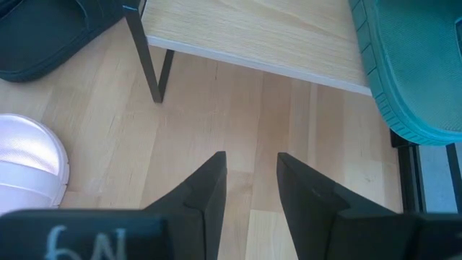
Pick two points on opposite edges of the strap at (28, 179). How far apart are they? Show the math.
Actual size ≈ 2.2 cm
Endpoints: (25, 189), (32, 168)
Apparent size = √((32 − 25)² + (189 − 168)²) = 22 px
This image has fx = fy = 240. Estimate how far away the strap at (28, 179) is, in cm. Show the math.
Distance = focal length × actual size ÷ apparent size = 240 × 2.2 ÷ 22 = 24.0 cm
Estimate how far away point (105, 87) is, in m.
0.326
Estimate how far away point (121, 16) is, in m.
0.357
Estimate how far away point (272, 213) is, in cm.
31.7
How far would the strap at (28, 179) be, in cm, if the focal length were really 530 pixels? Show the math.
Distance = focal length × actual size ÷ apparent size = 530 × 2.2 ÷ 22 = 53.0 cm
